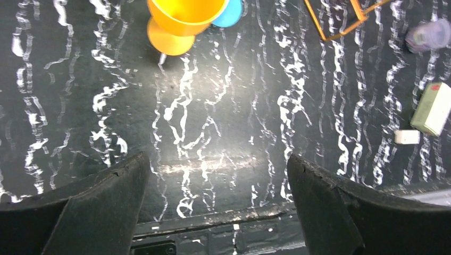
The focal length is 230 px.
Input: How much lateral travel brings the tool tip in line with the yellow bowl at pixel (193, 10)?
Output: Left by 35 millimetres.
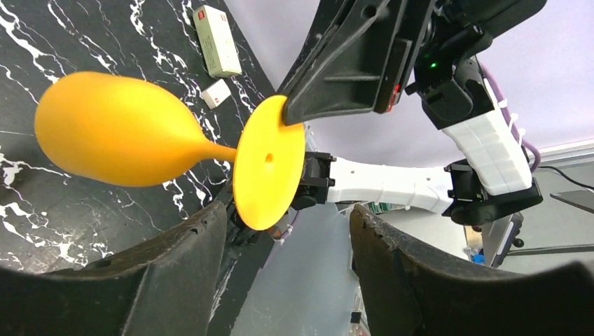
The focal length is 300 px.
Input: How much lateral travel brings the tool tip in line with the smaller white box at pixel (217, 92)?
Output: Left by 124 millimetres.
